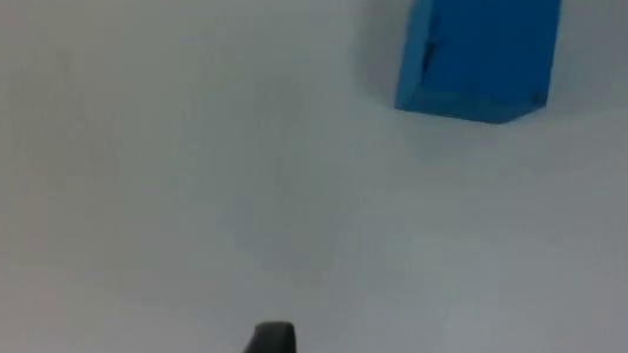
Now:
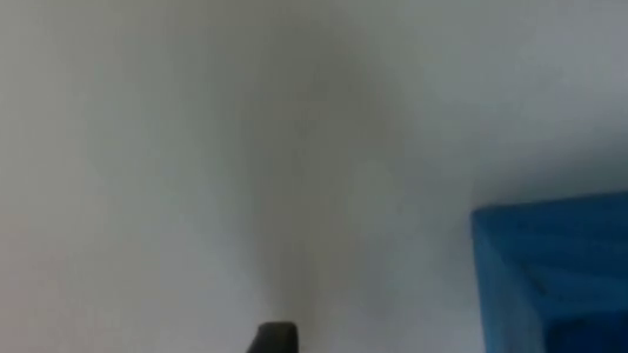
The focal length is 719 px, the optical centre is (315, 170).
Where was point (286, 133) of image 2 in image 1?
out of view
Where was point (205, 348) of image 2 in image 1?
[300, 35]
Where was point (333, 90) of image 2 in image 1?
out of view
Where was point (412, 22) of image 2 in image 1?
out of view
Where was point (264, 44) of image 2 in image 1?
out of view
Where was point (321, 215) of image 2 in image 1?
out of view
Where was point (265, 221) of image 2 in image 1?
out of view
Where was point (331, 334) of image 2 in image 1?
[352, 44]
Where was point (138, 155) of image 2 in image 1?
out of view
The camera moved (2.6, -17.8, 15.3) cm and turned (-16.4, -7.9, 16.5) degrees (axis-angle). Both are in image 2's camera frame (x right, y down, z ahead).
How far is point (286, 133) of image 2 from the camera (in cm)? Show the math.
In image 1: out of view, so can't triangulate
Depth ≈ 12.5 cm
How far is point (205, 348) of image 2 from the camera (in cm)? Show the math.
In image 1: (300, 35)
Lens distortion: small
With the camera's turn undone = (300, 35) rotated by (16.4, 7.9, -16.5) degrees = (329, -199)
Shift in y = -199 − 348 = -547 px
Pixels from centre = -199 − 170 = -369 px
Depth = (focal length × move down − pixels from centre × move ahead) / shift = (719 × (-17.8) − (-369) × 15.3) / (-547) = (-12798.2 − (-5645.7)) / (-547) = -7152.5 / (-547) = 13.1 cm
